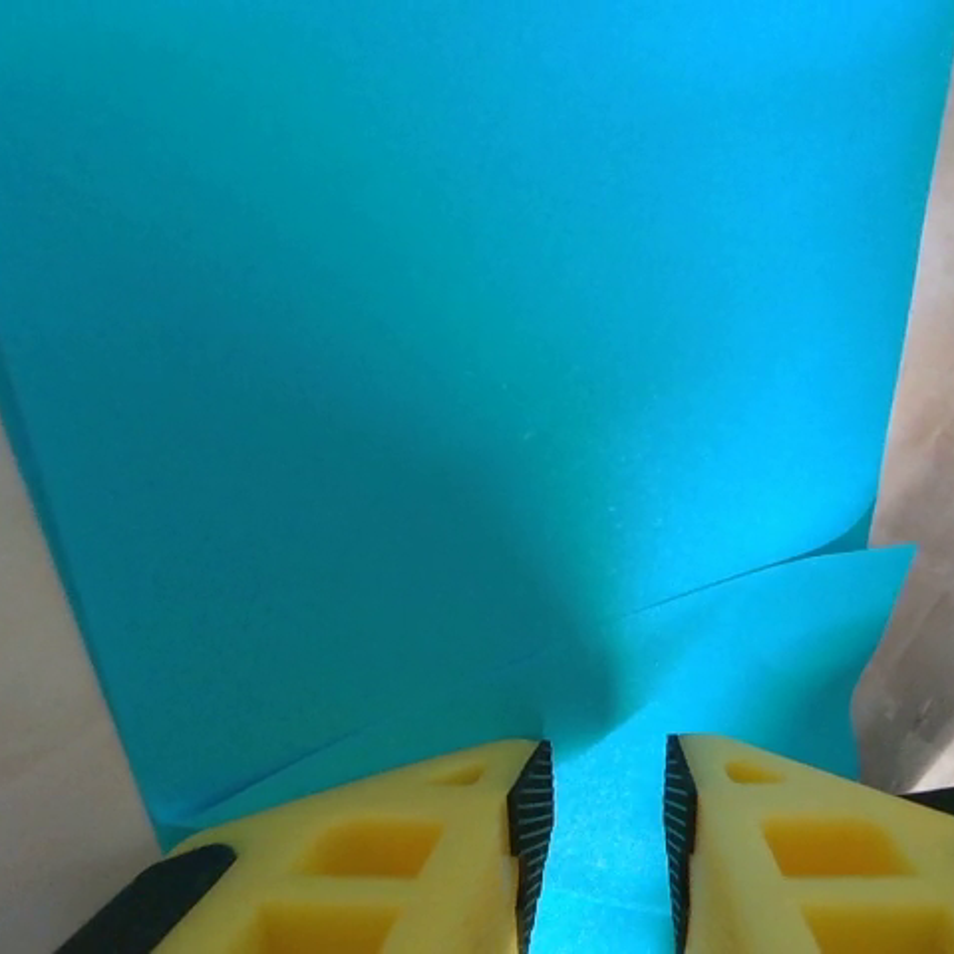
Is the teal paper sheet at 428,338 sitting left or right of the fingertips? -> left
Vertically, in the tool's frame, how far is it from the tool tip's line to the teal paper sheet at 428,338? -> 5.4 cm up
